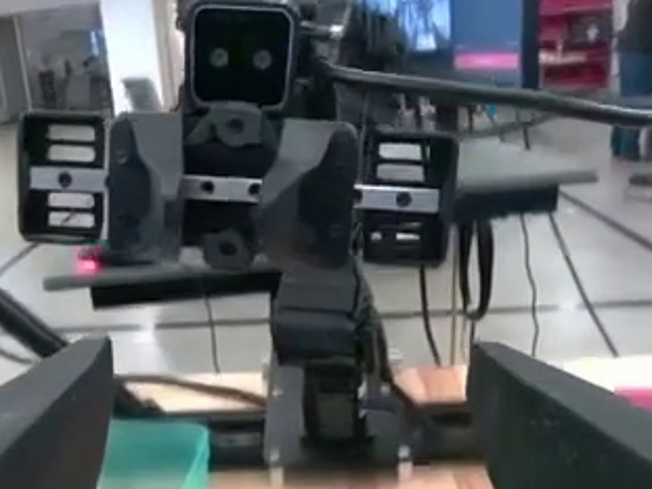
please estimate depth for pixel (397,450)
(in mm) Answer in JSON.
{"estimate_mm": 579}
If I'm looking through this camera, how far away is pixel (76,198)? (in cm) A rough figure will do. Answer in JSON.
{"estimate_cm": 28}
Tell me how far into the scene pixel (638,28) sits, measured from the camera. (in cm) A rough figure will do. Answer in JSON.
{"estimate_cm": 456}
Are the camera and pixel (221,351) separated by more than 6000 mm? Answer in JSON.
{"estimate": false}
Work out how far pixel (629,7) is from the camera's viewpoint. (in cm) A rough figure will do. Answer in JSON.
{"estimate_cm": 456}
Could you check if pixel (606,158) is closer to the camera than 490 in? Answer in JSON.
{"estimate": true}
